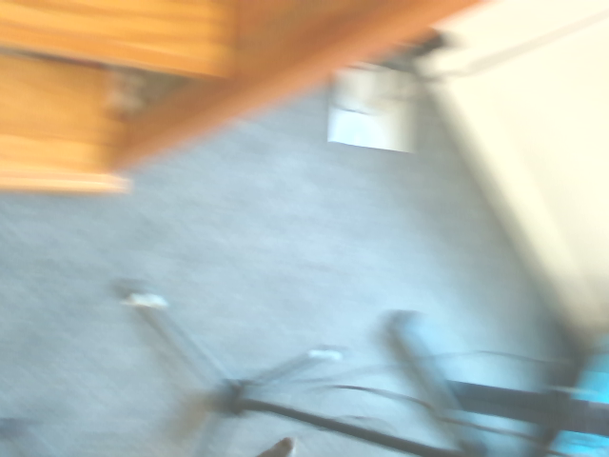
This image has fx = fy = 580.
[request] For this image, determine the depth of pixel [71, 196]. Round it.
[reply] 1.04m.
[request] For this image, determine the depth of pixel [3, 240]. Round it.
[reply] 0.97m.
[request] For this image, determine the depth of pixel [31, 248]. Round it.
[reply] 1.00m.
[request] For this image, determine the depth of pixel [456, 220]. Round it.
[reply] 1.64m.
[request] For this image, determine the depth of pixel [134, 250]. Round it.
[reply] 1.09m.
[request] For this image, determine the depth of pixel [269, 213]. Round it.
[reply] 1.26m.
